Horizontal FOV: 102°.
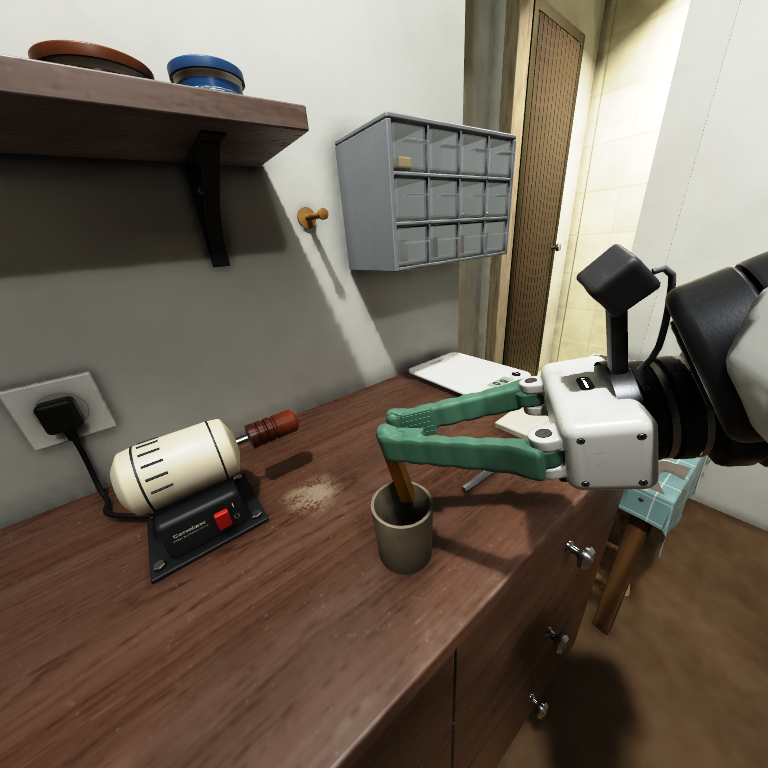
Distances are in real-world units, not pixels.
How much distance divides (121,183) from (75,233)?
0.081 metres

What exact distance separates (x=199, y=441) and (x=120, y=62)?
34.3 centimetres

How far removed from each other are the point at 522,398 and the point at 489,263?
5.404 ft

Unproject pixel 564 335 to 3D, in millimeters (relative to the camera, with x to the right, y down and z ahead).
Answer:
(1416, -380, 2433)

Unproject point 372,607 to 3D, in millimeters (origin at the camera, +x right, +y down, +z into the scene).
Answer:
(-10, 200, 278)

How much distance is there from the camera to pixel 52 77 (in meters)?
0.222

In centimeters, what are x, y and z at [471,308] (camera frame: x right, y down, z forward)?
(50.3, -43.4, 178.2)

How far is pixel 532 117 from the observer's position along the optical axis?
4.779 ft

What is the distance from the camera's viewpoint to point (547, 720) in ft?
2.450

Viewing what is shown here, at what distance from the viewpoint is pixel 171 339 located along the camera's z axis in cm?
45.4

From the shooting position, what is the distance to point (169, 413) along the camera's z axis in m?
0.481

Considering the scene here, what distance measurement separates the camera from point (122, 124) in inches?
10.84

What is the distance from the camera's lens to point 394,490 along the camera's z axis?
32.8 cm

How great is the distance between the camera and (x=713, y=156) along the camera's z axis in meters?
0.966

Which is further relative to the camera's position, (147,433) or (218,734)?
(147,433)

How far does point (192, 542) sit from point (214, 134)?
421 millimetres

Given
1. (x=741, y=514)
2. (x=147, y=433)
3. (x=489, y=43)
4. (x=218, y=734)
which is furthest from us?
(x=489, y=43)

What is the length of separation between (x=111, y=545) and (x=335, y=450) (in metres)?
0.287

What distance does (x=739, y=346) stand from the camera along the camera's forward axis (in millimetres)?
110

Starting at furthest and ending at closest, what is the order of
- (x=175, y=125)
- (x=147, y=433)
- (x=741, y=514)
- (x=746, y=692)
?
(x=741, y=514) > (x=746, y=692) > (x=147, y=433) > (x=175, y=125)

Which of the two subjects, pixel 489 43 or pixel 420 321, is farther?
pixel 489 43

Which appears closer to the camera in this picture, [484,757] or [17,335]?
[17,335]

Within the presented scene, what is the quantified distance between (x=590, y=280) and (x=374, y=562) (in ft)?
1.004
